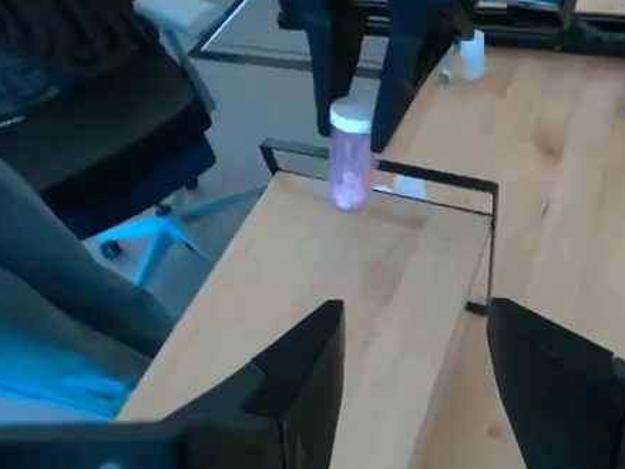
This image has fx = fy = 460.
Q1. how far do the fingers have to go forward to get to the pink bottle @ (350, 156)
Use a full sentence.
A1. Counting only the direction the gripper points, the pink bottle @ (350, 156) is ahead of the jaw tips by 15.5 centimeters.

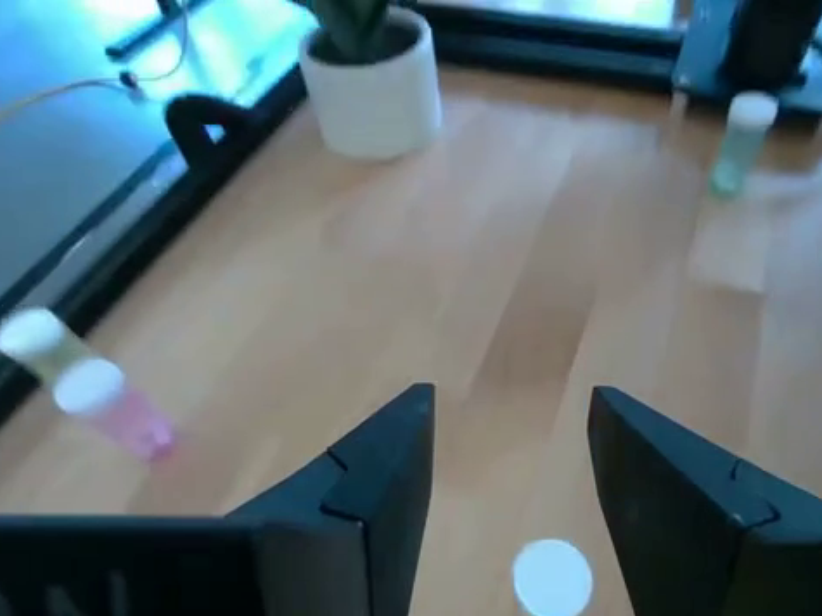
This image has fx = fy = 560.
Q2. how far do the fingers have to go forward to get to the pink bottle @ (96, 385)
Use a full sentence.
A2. Counting only the direction the gripper points, the pink bottle @ (96, 385) is ahead of the jaw tips by 13.1 centimeters.

